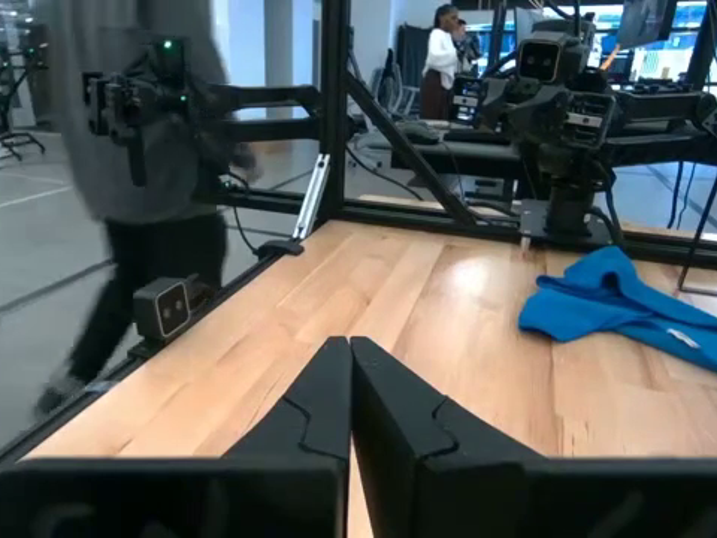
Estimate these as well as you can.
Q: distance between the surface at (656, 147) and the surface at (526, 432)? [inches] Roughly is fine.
I'd say 22 inches.
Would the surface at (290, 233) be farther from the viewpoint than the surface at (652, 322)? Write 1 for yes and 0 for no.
1
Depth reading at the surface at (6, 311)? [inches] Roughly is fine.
It's 84 inches away.
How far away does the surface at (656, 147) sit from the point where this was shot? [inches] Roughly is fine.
About 29 inches from the camera.
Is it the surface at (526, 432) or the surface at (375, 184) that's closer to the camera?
The surface at (526, 432) sits closer.
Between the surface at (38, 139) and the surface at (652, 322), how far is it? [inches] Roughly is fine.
Approximately 231 inches.
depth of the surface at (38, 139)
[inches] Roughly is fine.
190 inches, roughly.
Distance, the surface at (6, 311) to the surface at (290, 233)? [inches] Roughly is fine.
Just about 83 inches.
